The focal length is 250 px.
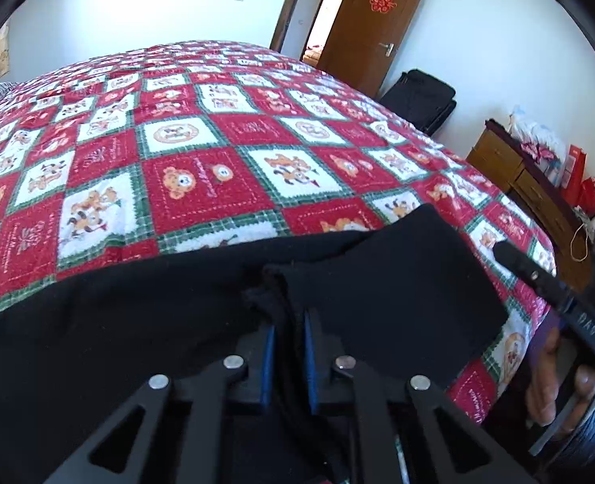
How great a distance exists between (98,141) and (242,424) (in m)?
0.316

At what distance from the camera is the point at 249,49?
32.68 inches

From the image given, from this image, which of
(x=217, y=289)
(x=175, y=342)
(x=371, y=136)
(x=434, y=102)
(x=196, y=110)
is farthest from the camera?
(x=434, y=102)

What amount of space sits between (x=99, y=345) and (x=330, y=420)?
120 millimetres

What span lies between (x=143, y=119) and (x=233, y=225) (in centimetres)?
22.7

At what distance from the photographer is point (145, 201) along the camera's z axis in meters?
0.160

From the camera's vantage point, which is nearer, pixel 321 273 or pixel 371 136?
pixel 321 273

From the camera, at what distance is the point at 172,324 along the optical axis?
0.105m

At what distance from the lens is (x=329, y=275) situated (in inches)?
5.49

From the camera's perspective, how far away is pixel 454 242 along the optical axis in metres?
0.182

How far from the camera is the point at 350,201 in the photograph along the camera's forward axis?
23.5 cm

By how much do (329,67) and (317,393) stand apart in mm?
3128

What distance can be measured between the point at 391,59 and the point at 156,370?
2627 mm

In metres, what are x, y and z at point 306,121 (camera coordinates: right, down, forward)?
(0.015, -0.191, 0.356)

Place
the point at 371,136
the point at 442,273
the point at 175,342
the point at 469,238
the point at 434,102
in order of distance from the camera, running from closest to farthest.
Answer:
the point at 175,342
the point at 442,273
the point at 469,238
the point at 371,136
the point at 434,102

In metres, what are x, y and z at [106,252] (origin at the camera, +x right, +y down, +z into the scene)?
(-0.126, 0.005, 0.125)

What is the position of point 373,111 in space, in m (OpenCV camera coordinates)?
(0.194, -0.332, 0.540)

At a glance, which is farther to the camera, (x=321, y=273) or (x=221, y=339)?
(x=321, y=273)

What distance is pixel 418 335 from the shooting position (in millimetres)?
136

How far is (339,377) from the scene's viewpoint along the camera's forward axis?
68 mm

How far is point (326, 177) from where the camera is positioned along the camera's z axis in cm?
25.2

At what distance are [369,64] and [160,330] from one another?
2.726 meters
